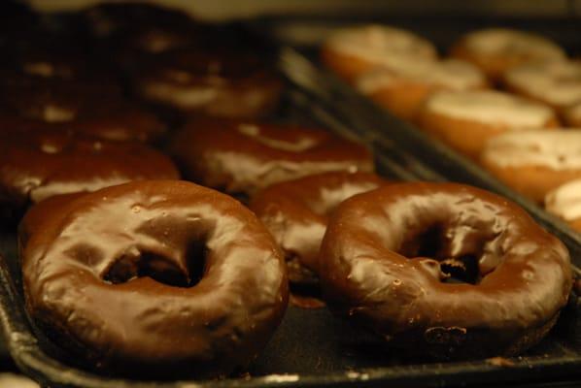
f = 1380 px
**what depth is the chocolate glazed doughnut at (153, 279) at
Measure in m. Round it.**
0.55

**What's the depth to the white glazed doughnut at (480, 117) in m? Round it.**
0.77

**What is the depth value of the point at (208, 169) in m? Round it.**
0.69

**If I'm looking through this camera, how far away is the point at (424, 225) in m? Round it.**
0.60

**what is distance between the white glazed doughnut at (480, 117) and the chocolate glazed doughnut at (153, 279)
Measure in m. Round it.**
0.29

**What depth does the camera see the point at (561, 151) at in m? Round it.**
0.73

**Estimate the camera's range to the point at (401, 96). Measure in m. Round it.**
0.84

